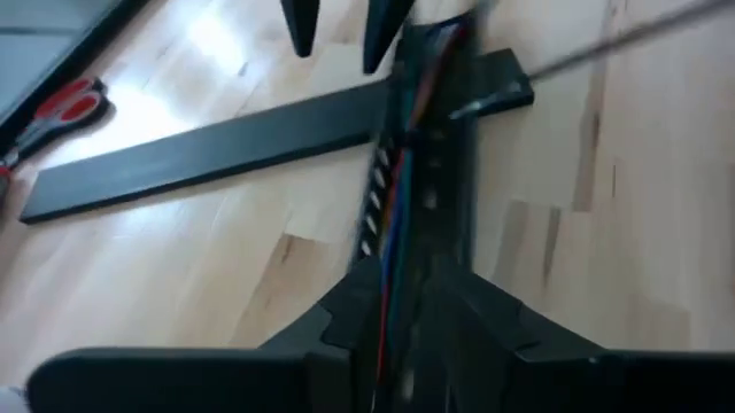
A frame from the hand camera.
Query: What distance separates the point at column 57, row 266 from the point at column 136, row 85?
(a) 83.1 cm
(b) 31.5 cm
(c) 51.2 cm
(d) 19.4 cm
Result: d
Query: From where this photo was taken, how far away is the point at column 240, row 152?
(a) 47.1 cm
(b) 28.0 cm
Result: b
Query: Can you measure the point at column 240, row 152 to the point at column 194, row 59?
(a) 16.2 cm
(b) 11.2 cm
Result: a
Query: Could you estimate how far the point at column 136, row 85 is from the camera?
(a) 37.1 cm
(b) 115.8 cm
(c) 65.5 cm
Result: a
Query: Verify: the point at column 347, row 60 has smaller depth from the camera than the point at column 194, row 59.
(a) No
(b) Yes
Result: b
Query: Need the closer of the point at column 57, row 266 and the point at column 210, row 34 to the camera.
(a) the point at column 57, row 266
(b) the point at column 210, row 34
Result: a
